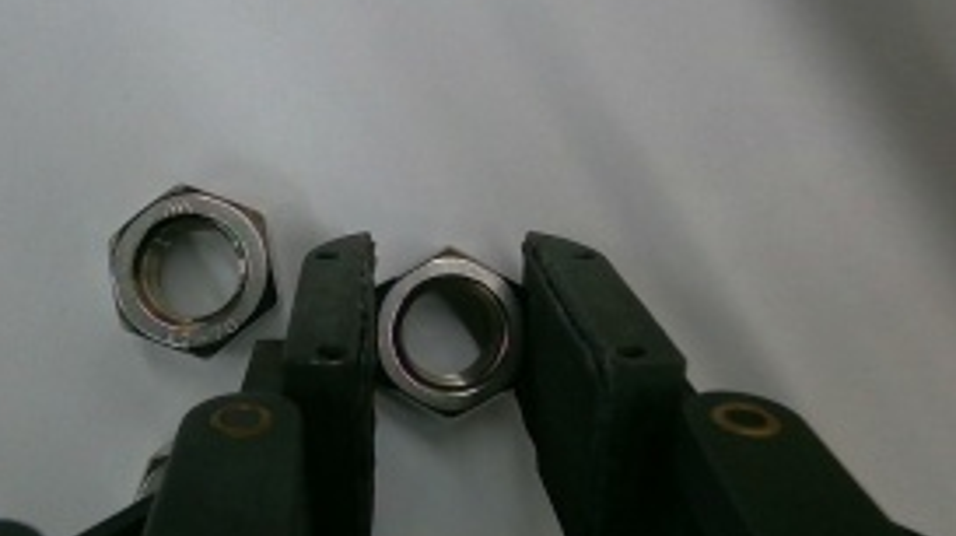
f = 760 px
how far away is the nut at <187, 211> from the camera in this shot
10.3 centimeters

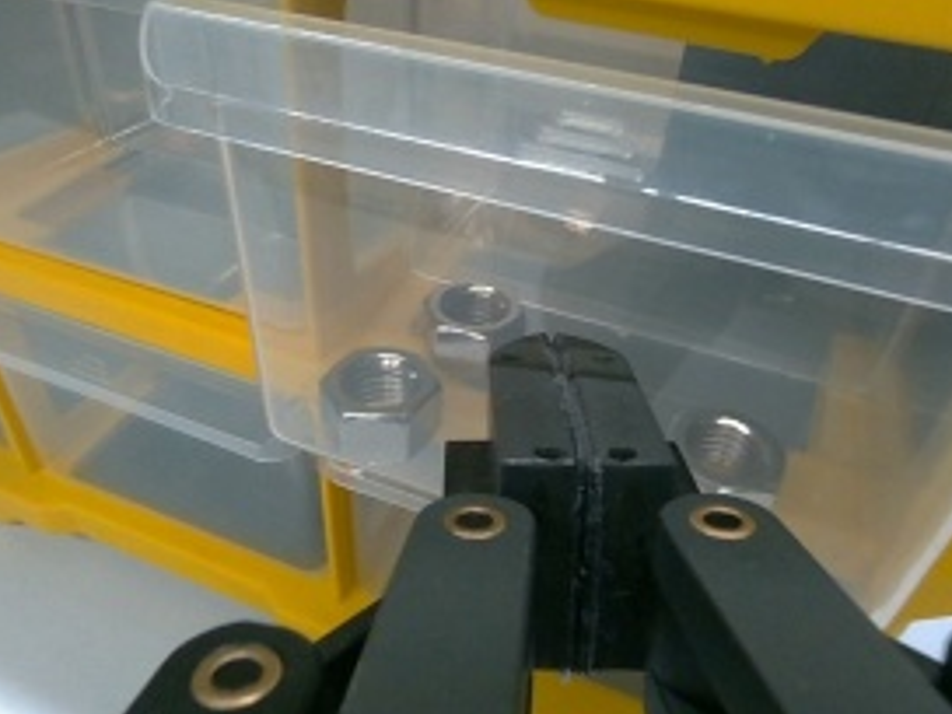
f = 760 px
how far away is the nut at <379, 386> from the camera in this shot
13.0 centimeters

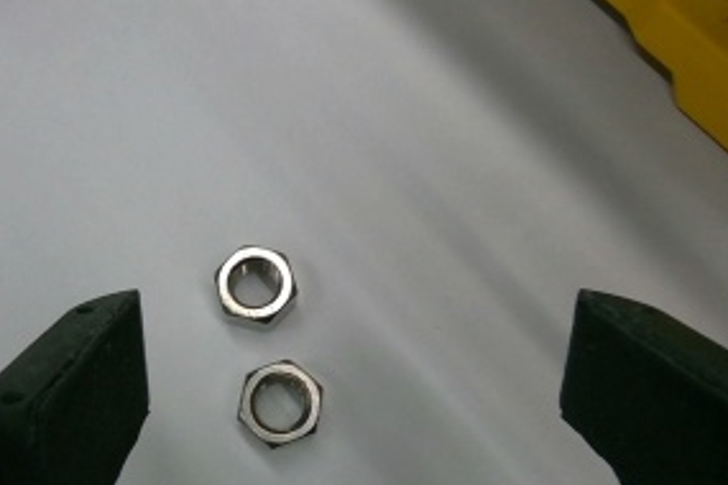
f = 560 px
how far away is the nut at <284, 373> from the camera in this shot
14.6 centimeters

